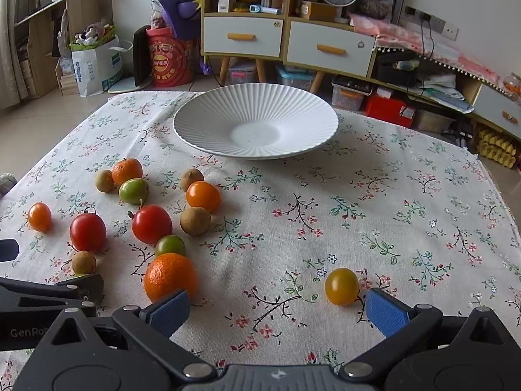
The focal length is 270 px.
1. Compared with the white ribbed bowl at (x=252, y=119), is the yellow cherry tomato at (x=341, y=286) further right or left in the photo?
Right
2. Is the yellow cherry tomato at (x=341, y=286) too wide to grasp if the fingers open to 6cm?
No
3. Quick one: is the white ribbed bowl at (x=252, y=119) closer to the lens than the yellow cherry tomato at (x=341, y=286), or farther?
Farther
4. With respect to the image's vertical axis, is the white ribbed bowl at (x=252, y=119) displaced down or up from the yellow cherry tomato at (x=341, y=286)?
Up
